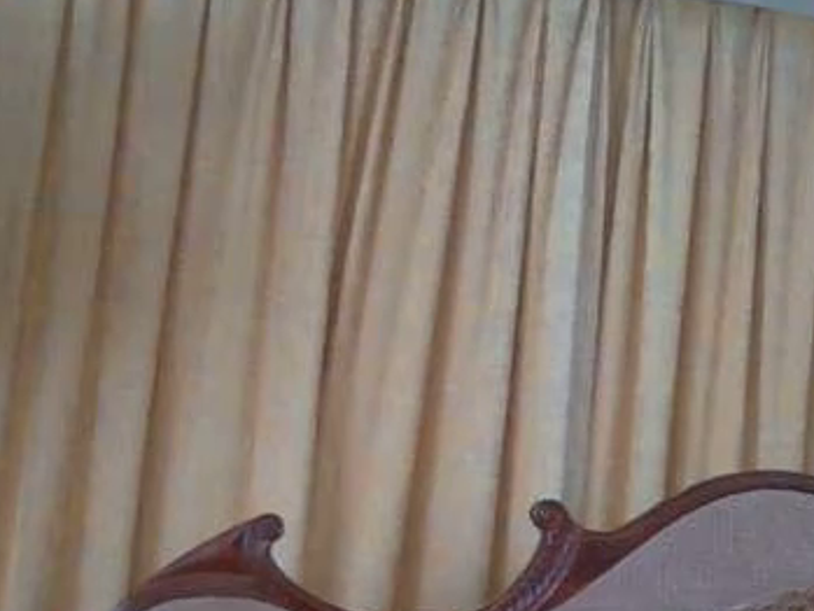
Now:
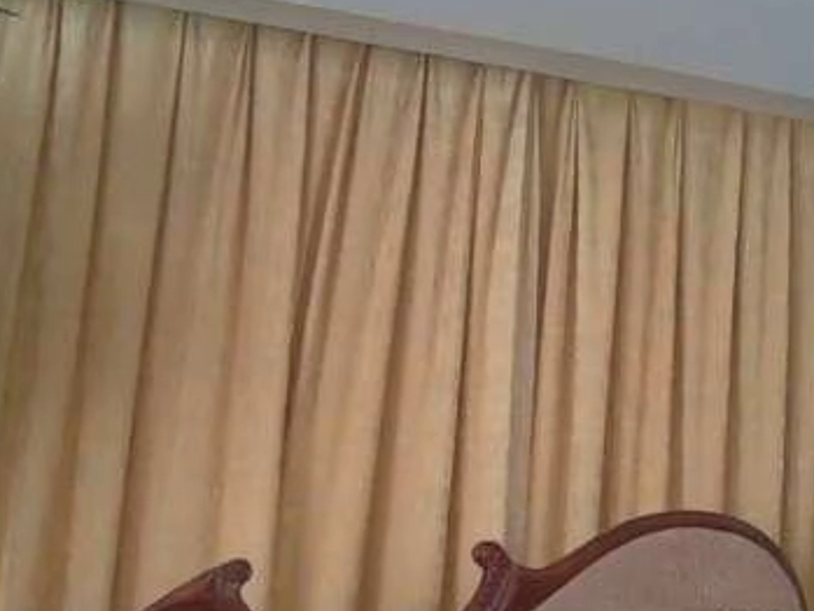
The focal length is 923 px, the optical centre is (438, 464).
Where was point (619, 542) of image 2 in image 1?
[694, 504]
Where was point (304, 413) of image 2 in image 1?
[344, 356]
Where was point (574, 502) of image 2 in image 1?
[639, 460]
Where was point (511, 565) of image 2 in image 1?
[574, 527]
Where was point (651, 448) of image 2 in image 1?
[725, 402]
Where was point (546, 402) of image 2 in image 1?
[610, 348]
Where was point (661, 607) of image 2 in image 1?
[743, 579]
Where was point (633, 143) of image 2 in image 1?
[714, 59]
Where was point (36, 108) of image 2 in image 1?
[52, 11]
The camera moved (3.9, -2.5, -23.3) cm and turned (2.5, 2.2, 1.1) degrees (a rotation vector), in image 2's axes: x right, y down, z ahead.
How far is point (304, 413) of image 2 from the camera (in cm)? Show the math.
Match in image 1: (344, 356)
Lens distortion: small
With the camera's turn undone = (344, 356) rotated by (-2.5, -2.2, -1.1) degrees = (307, 398)
Disparity in y = 398 − 413 = -15 px
Pixels from centre = 398 − 464 = -66 px
Depth = (focal length × move down − pixels from centre × move ahead) / disparity = (923 × (-2.5) − (-66) × (-23.3)) / (-15) = (-2307.5 − 1537.8) / (-15) = -3845.3 / (-15) = 256.4 cm
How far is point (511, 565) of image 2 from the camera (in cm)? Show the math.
Match in image 1: (574, 527)
Lens distortion: small
With the camera's turn undone = (574, 527) rotated by (-2.5, -2.2, -1.1) degrees = (540, 565)
Disparity in x = 540 − 511 = 29 px
Pixels from centre = 540 − 438 = 102 px
Depth = (focal length × move right − pixels from centre × move ahead) / disparity = (923 × 3.9 − 102 × (-23.3)) / 29 = (3599.7 − (-2376.6)) / 29 = 5976.3 / 29 = 206.1 cm
